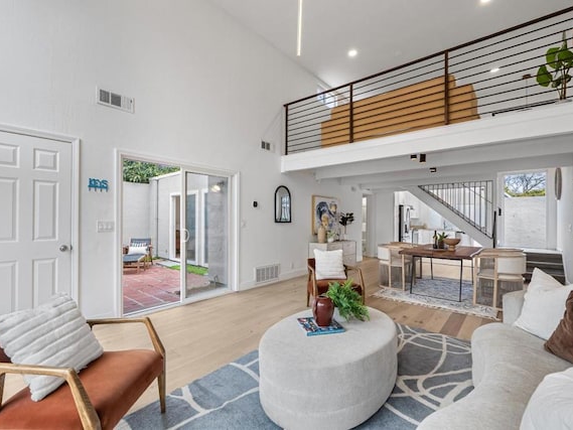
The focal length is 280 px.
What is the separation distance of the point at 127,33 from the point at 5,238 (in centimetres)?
290

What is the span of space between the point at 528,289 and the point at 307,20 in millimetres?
5216

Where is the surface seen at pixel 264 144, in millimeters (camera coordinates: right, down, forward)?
(-457, -1438, 5733)

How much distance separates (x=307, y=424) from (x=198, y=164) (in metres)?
3.86

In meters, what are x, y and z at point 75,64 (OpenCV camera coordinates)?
(-2.48, -1.76, 3.25)

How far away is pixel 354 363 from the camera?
1.77 meters

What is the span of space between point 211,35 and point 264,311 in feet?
15.0

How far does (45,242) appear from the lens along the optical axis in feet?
9.97

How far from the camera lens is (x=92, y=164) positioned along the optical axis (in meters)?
3.39

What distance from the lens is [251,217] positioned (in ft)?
17.9

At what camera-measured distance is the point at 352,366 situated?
5.76ft

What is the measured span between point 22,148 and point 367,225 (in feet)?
30.8

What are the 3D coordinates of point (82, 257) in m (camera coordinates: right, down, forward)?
(-2.43, 0.50, 3.31)

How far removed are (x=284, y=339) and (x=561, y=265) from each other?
7.05m

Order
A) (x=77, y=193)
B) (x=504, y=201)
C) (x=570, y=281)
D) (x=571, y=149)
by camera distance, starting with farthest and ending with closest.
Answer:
(x=504, y=201) > (x=570, y=281) > (x=571, y=149) > (x=77, y=193)

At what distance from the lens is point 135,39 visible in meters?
3.79

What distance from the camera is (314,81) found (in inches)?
282

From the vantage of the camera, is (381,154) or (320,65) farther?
(320,65)

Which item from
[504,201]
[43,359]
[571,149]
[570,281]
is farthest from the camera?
[504,201]

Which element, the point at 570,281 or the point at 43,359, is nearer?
the point at 43,359

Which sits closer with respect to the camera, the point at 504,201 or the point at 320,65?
the point at 320,65

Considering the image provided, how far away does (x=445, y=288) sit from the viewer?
5400 mm

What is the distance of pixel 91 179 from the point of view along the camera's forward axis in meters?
3.38
